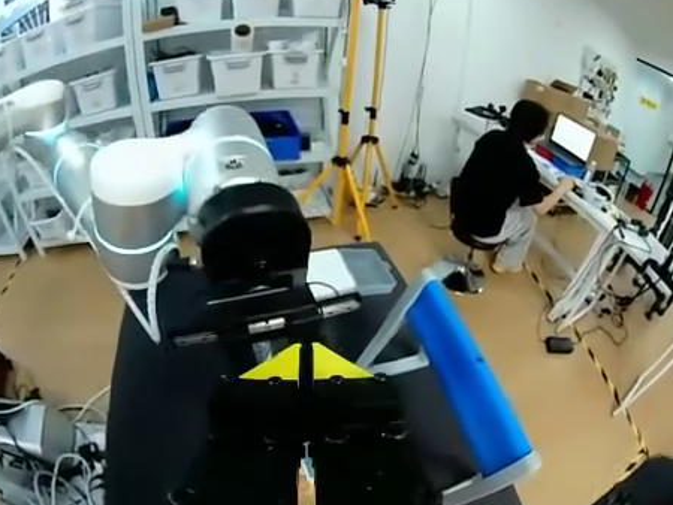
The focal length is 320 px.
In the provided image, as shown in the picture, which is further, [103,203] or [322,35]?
[322,35]

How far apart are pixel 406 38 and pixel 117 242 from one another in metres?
2.478

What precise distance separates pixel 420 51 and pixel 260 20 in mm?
1385

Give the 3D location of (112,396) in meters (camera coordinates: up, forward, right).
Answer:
(-0.295, 0.457, -0.427)

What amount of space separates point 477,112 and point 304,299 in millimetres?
2378

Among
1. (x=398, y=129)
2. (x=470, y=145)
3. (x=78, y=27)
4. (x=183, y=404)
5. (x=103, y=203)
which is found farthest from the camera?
(x=470, y=145)

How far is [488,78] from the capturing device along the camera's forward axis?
2.358 meters

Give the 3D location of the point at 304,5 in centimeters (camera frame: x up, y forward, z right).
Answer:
(129.7, 128.1, -13.9)

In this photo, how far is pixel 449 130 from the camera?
261.1 centimetres

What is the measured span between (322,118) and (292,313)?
7.539 ft

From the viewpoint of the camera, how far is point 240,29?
1.164 metres

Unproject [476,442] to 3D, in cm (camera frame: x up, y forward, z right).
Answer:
(-21.4, 28.2, 16.0)

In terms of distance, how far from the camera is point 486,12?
76.00 inches

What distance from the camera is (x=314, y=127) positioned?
7.521 ft

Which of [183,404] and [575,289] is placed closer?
[183,404]

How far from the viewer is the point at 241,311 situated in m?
0.199

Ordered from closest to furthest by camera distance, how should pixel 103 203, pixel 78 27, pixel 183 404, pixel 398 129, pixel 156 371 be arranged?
1. pixel 103 203
2. pixel 183 404
3. pixel 156 371
4. pixel 78 27
5. pixel 398 129

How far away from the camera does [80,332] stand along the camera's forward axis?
1311mm

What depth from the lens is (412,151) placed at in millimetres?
2626

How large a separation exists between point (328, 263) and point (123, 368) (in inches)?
20.25

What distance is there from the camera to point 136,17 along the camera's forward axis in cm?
103.1

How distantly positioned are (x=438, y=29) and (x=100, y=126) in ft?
8.727

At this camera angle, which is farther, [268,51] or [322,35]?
[322,35]
